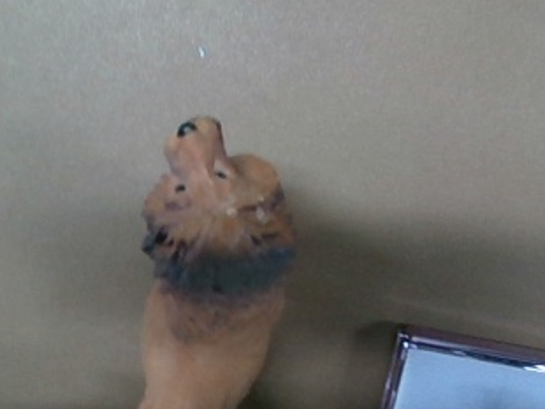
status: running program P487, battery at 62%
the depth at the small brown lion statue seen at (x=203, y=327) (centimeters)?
I'd estimate 14.9 cm.

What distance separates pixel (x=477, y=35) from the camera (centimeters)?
I'd estimate 19.7 cm.

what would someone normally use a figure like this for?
decoration or play

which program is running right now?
P487

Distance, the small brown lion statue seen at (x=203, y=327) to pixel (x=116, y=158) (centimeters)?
Straight line: 7.2 cm.

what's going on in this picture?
a brown animal figure with a dark band of fur lies on a plain tan surface, with part of a dark-rimmed, pale flat object in the bottom right corner.

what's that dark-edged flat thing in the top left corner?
it's in the bottom right, not top left

